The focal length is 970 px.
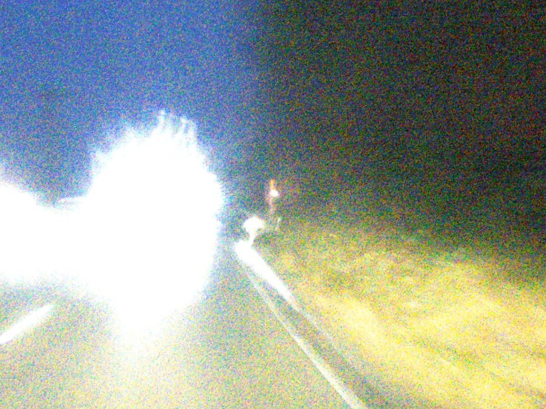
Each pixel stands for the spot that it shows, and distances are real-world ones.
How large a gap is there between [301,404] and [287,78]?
34071mm

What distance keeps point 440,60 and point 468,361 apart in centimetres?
931

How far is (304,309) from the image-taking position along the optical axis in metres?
14.3

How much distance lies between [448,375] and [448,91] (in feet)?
32.6

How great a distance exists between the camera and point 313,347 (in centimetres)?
1077

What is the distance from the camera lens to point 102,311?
45.2 feet

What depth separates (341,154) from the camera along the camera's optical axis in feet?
80.0

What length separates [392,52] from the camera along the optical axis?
20774mm

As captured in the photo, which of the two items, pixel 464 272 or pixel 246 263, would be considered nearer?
pixel 464 272

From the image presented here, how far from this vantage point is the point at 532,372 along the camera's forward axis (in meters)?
7.84

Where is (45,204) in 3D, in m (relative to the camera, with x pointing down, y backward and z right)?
(0.00, -33.25, -7.93)

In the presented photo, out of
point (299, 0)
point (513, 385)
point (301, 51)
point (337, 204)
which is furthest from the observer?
point (301, 51)

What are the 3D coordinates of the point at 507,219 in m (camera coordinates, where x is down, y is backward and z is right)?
(0.17, -11.79, 2.79)

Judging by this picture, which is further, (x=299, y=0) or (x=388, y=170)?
(x=299, y=0)

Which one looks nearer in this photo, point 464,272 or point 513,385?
point 513,385

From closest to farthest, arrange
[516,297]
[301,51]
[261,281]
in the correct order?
[516,297], [261,281], [301,51]

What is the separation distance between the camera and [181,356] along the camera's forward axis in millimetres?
9832

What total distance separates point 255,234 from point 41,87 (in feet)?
44.2

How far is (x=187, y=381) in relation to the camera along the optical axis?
329 inches

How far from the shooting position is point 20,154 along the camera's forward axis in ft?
108

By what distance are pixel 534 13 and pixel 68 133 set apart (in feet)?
71.5

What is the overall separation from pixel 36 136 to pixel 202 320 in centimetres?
2173

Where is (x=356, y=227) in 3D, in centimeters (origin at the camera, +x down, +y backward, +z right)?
(48, -2069, 174)
